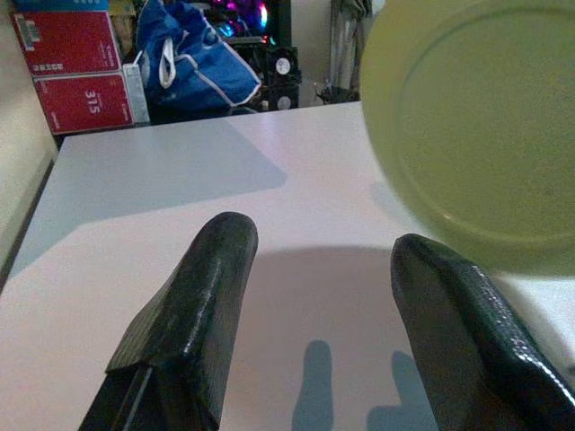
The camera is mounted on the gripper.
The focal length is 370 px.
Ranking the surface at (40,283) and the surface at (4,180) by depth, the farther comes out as the surface at (4,180).
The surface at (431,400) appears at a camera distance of 79 millimetres.
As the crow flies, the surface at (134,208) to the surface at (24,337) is 188 millimetres.
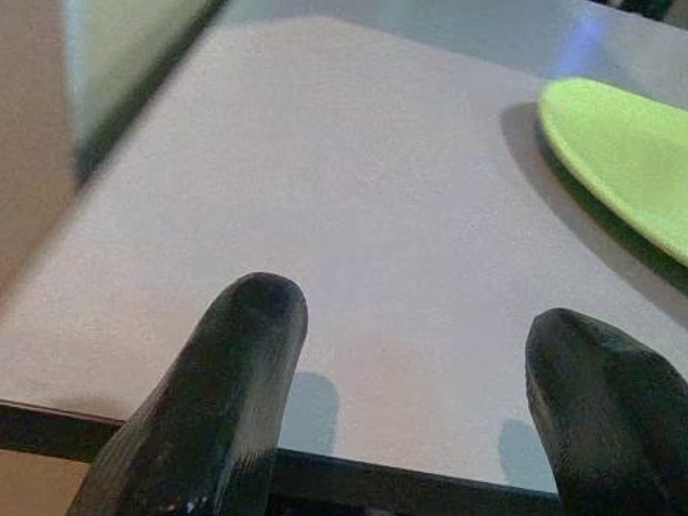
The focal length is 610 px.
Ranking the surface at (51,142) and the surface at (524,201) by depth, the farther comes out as the surface at (51,142).
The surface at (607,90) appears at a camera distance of 334 millimetres.
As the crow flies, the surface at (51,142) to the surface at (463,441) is 226 millimetres.
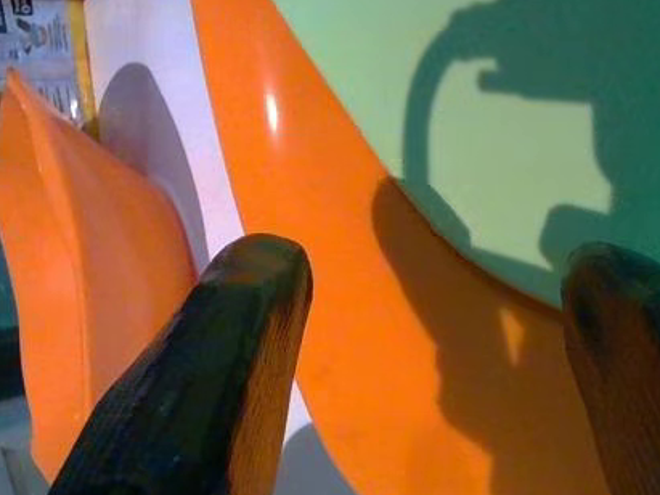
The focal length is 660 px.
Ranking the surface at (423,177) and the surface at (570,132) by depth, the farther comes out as the surface at (423,177).
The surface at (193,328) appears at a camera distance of 74 millimetres.
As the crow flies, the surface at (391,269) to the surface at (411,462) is 42 millimetres.
